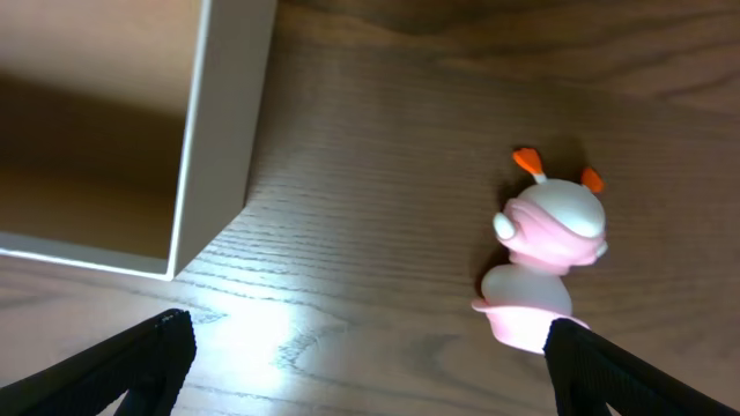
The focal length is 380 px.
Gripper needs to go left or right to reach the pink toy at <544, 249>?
Right.
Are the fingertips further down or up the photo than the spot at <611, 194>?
Down.
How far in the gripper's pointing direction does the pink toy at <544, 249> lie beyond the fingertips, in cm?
Approx. 11 centimeters.
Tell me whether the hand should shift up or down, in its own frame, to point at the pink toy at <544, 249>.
Down.
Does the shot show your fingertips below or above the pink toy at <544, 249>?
Below.
